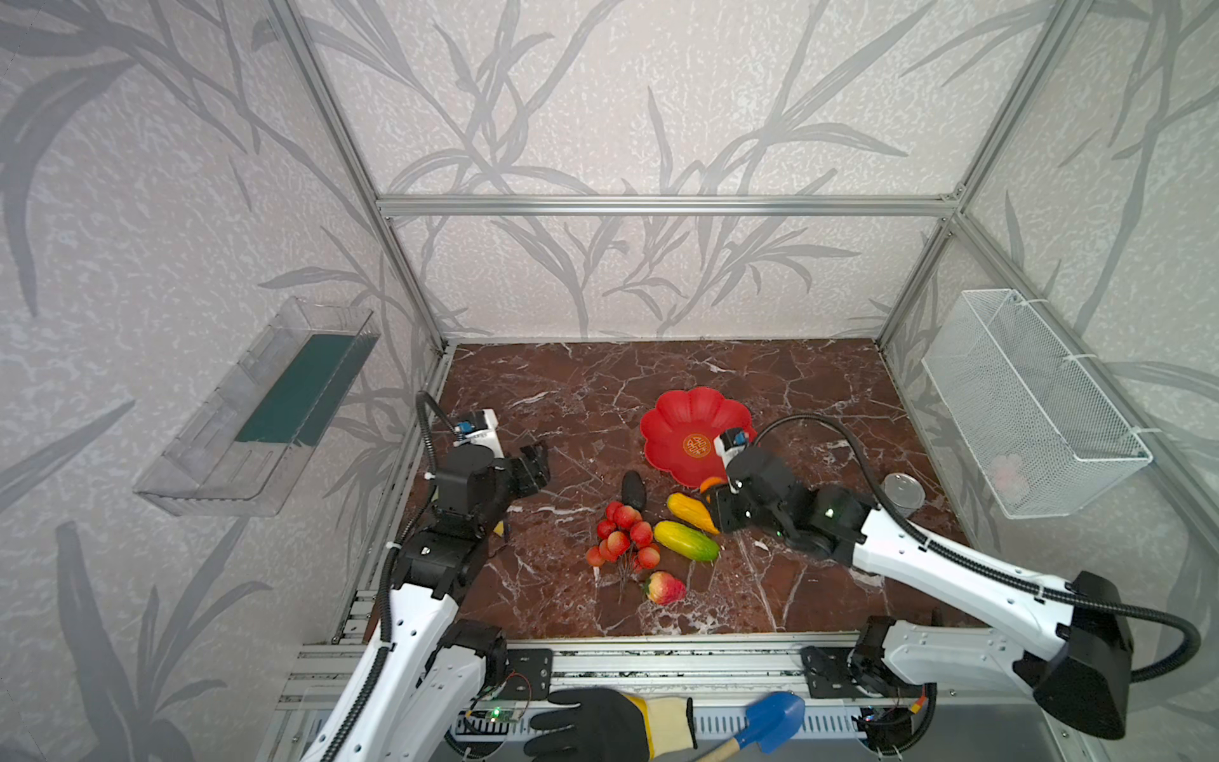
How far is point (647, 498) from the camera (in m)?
0.951
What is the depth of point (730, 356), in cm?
121.3
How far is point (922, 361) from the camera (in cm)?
93.4
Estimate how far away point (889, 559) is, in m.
0.498
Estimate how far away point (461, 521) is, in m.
0.553
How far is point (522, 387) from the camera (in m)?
1.141
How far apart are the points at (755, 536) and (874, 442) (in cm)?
37.1
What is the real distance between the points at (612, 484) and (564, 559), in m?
0.176
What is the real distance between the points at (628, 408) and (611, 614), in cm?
44.8
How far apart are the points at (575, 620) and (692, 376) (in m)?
0.609
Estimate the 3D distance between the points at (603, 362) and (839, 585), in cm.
71.3
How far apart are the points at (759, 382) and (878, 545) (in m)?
0.686
